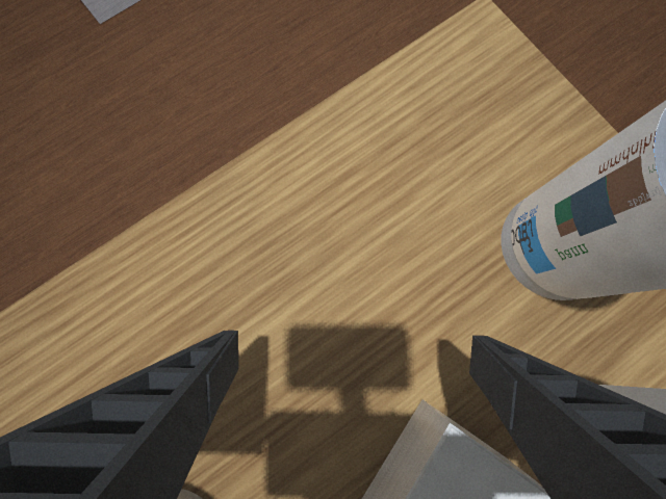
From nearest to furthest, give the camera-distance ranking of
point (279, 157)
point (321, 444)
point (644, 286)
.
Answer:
point (644, 286) < point (321, 444) < point (279, 157)

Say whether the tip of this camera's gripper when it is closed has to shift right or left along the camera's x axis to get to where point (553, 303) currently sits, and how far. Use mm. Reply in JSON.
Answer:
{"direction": "right", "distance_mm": 122}

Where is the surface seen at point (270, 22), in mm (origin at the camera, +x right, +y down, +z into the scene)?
(-194, -702, 1193)

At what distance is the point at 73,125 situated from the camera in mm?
1135

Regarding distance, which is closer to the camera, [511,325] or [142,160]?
[511,325]

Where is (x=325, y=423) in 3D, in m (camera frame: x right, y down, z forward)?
(-0.004, 0.099, 0.219)

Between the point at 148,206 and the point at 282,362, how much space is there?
3.287ft

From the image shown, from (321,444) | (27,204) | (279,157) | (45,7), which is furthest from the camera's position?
(45,7)

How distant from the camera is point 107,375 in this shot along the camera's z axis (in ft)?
0.74

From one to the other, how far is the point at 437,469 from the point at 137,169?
1163 mm

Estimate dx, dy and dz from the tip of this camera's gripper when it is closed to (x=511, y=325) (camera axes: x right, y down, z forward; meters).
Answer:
(0.097, 0.003, 0.069)

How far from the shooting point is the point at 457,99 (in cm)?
25.8

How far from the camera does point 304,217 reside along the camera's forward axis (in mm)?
244

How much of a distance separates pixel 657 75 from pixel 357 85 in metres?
1.34

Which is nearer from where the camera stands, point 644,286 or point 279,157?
point 644,286

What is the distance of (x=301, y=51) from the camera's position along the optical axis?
117.1cm

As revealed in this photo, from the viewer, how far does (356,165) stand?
25.0 centimetres

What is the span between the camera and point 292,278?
0.775ft

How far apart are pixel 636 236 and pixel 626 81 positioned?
1342 millimetres

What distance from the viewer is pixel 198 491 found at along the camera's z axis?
8.41 inches

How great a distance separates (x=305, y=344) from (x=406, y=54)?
0.20 meters

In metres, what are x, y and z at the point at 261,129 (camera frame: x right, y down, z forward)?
(-0.207, -0.349, 1.122)

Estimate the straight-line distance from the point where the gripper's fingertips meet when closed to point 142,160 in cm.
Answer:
114.1

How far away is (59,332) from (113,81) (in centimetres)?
119.0

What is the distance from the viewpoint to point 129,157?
1.11 metres

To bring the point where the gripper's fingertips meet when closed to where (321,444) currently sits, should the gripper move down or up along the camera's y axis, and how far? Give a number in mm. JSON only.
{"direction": "down", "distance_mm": 67}
